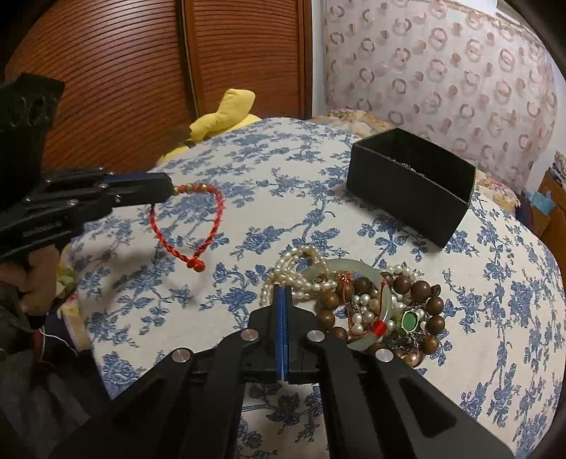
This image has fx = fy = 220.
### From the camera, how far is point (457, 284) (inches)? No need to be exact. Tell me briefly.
Somewhere near 6 inches.

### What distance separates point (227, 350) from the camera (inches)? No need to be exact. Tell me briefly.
The depth is 3 inches.

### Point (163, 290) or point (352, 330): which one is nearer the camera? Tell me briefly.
That's point (352, 330).

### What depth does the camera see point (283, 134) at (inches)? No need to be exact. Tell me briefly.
14 inches, roughly.

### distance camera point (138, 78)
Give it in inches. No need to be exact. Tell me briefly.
Close to 19 inches.

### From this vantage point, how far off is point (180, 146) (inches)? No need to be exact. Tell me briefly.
I'd say 21 inches.

